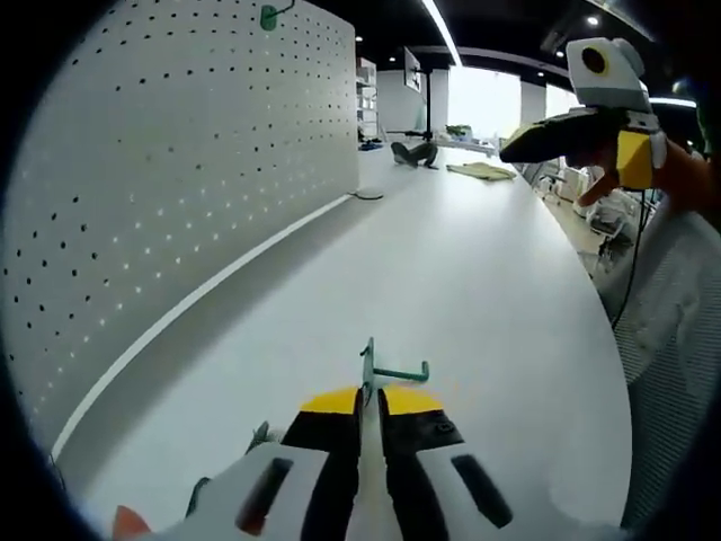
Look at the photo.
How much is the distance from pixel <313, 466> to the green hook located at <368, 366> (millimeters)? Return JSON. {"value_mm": 94}
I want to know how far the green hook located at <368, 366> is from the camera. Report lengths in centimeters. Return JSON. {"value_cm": 14.1}
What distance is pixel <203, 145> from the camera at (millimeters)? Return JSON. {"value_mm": 164}
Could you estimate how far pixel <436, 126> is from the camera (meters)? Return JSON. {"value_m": 4.285}
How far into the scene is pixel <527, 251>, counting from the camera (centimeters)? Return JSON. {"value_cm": 27.0}
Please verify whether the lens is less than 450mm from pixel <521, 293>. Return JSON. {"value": true}
